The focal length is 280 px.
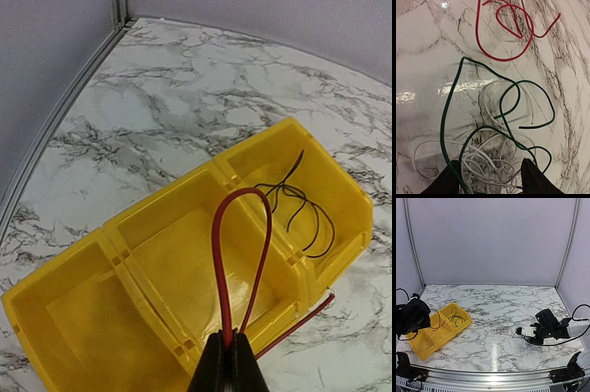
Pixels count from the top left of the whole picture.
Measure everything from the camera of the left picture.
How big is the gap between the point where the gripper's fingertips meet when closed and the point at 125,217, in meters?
0.168

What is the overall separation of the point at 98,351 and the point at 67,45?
485mm

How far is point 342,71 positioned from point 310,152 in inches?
13.23

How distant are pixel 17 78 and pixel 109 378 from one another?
414 mm

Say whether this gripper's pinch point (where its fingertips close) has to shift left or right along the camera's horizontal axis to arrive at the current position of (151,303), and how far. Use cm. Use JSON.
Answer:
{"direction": "left", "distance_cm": 4.8}

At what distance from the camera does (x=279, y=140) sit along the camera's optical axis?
0.312 metres

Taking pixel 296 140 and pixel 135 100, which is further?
pixel 135 100

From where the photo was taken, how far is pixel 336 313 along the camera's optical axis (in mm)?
277

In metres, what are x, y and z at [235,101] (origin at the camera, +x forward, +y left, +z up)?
(0.410, -0.060, 0.147)

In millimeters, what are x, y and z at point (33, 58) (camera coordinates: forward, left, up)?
(349, 260, 214)

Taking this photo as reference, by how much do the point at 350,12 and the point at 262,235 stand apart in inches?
19.53

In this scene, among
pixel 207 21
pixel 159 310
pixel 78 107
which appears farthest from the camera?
pixel 207 21

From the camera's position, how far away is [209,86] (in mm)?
423

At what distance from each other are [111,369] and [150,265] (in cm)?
12.4

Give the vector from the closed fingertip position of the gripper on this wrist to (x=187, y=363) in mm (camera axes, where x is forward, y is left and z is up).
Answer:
(96, 20, -74)

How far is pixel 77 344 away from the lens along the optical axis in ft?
0.816

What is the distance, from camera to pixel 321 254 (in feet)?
0.977

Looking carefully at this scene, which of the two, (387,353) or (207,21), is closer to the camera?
(387,353)

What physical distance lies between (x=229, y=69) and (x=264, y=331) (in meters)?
0.411

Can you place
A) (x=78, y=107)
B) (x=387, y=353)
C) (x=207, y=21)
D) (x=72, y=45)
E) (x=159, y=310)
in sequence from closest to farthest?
(x=159, y=310) → (x=387, y=353) → (x=78, y=107) → (x=72, y=45) → (x=207, y=21)

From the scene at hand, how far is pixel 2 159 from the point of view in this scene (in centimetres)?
35.1

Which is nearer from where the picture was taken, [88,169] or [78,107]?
[88,169]

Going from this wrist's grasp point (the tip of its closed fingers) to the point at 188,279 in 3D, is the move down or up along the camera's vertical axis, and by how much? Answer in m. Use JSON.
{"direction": "down", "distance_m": 0.035}

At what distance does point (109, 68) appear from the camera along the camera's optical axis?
0.434 m

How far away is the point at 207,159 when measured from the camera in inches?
14.17

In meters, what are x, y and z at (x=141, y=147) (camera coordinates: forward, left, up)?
(0.363, 0.073, 0.065)

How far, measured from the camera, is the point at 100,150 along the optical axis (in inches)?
14.08
